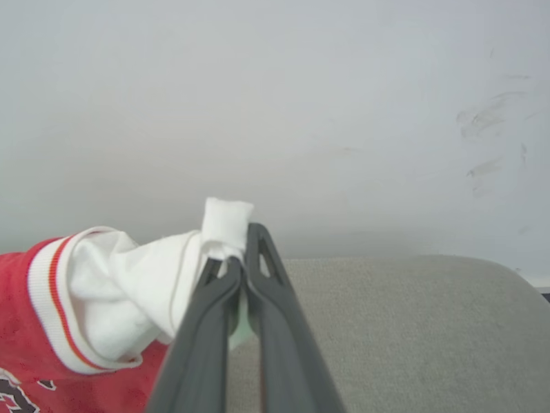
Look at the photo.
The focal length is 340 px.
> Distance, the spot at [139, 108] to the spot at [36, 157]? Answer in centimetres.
About 22.1 centimetres
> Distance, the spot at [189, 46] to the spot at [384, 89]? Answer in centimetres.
About 27.2 centimetres
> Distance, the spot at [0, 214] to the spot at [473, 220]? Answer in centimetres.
About 91.8 centimetres
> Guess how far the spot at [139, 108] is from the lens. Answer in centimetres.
About 48.9 centimetres
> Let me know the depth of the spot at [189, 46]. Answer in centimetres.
About 43.8 centimetres
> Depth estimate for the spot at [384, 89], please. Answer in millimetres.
About 485 millimetres
